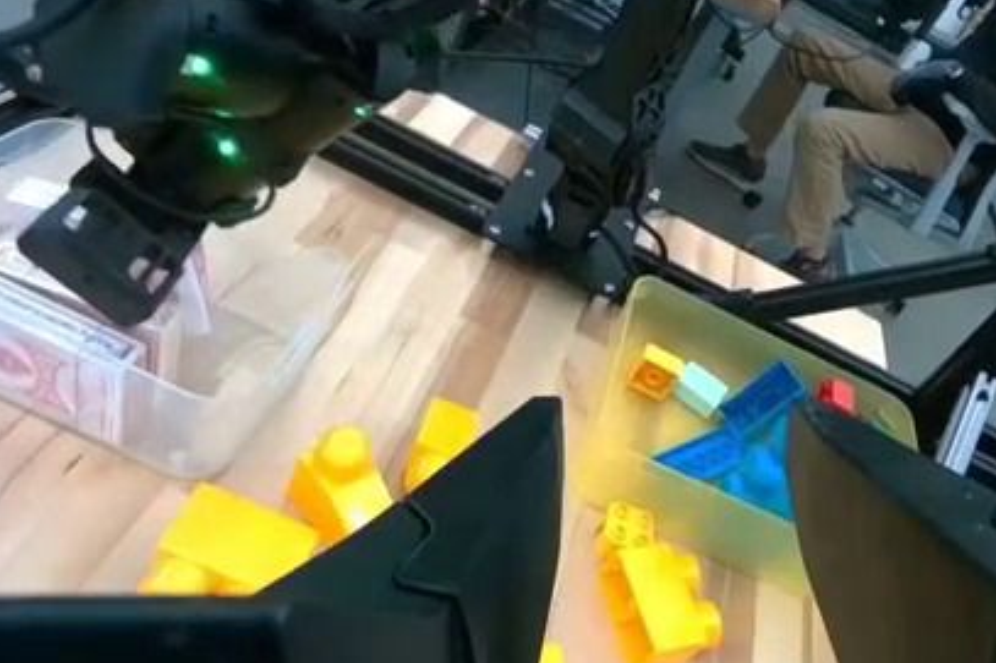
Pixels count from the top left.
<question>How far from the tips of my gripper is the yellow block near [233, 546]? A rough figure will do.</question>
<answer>13 inches.</answer>
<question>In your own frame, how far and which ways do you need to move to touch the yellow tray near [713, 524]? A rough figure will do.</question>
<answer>Right 2 inches, down 10 inches, forward 13 inches.</answer>
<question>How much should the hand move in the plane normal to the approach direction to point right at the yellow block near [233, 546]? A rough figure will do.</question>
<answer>Left 8 inches, down 7 inches.</answer>
